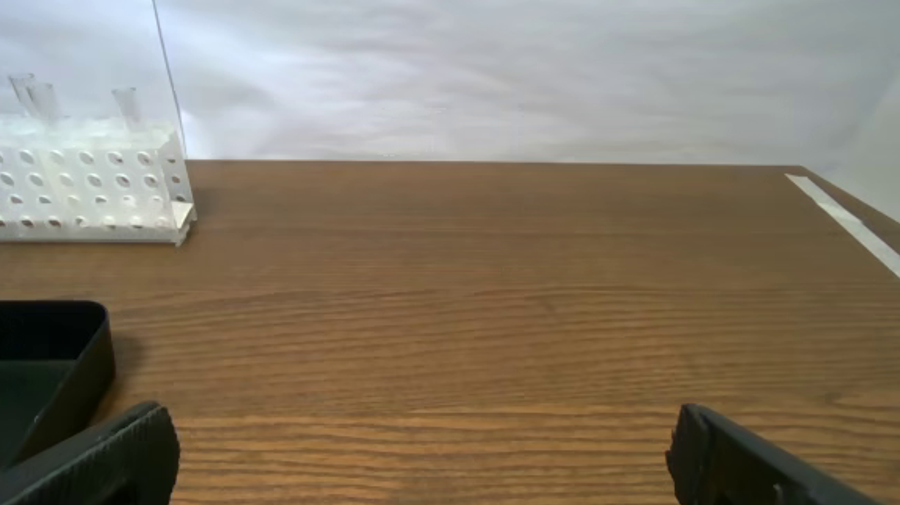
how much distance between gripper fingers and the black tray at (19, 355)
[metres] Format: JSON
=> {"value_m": 0.348}
